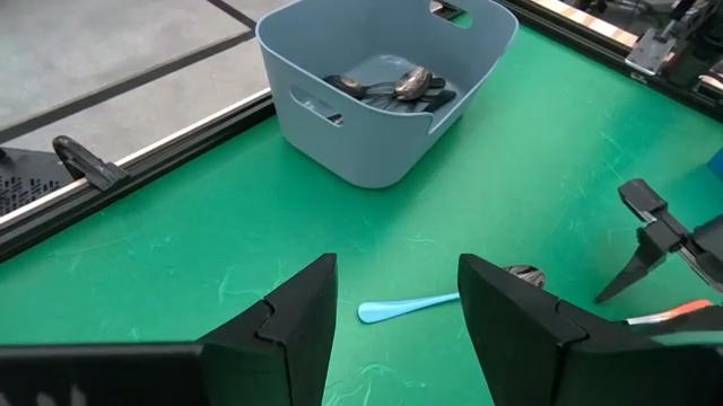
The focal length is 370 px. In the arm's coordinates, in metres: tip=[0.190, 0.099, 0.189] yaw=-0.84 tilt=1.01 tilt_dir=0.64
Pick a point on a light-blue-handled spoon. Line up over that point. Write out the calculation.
Light-blue-handled spoon: pixel (375, 311)
Where the gripper would land: (339, 395)
Offset right in the picture: about 0.027 m
Offset up in the picture: about 0.063 m
Picture right, in the arm's axes = (cos(yaw), sin(yaw)) = (cos(-0.84), sin(-0.84)) = (0.667, -0.745)
Picture up, in the arm's axes = (-sin(yaw), cos(yaw)) = (0.745, 0.667)
Move = offset right * picture right + offset up * picture up = 0.027 * (0.667, -0.745) + 0.063 * (0.745, 0.667) = (0.065, 0.022) m
Target = tip + move = (0.190, 0.099) + (0.065, 0.022) = (0.255, 0.121) m
Length of the move = sqrt(0.065^2 + 0.022^2) = 0.069 m
Already lined up (within 0.02 m)? 0.069 >= 0.02, so no
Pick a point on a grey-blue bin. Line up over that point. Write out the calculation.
Grey-blue bin: pixel (324, 37)
Where the gripper would land: (339, 395)
Offset right in the picture: about -0.041 m
Offset up in the picture: about 0.356 m
Picture right, in the arm's axes = (cos(yaw), sin(yaw)) = (cos(-0.84), sin(-0.84)) = (0.667, -0.745)
Picture up, in the arm's axes = (-sin(yaw), cos(yaw)) = (0.745, 0.667)
Move = offset right * picture right + offset up * picture up = -0.041 * (0.667, -0.745) + 0.356 * (0.745, 0.667) = (0.238, 0.268) m
Target = tip + move = (0.190, 0.099) + (0.238, 0.268) = (0.428, 0.367) m
Length of the move = sqrt(0.238^2 + 0.268^2) = 0.358 m
Already lined up (within 0.02 m)? 0.358 >= 0.02, so no
